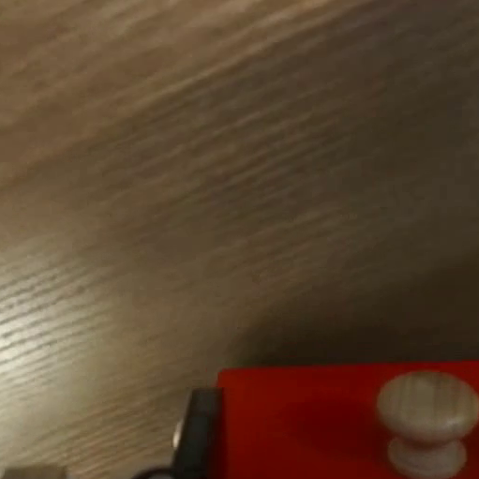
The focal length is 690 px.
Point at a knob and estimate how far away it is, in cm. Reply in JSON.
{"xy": [428, 407], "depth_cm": 16.1}
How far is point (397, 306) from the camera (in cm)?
21.7
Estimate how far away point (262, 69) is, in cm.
18.5
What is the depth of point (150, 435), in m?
0.25
